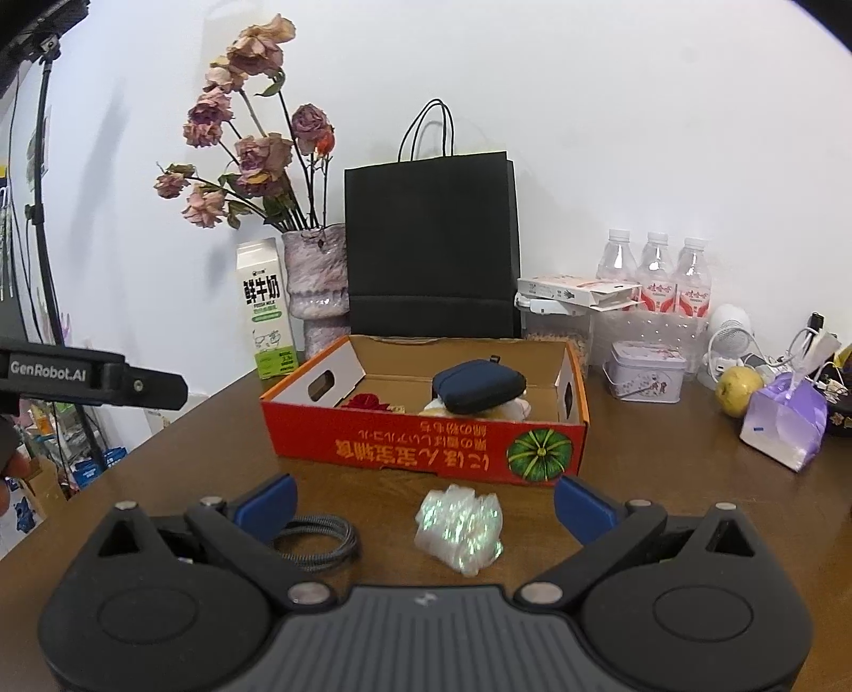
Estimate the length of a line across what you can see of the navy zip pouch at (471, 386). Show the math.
Actual span ~ 7.0 cm
Opposite edges: (440, 397), (518, 372)
Span in pixels = sqrt((518 - 440)**2 + (397 - 372)**2) = 82 px
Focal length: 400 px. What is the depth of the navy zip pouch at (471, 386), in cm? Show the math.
Depth = focal length * actual span / span in pixels = 400 * 7.0 / 82 = 34.1 cm
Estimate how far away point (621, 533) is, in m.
0.072
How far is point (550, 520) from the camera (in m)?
0.309
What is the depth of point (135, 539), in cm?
6.3
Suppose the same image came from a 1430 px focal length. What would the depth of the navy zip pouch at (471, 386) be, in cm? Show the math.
Depth = focal length * actual span / span in pixels = 1430 * 7.0 / 82 = 122.1 cm
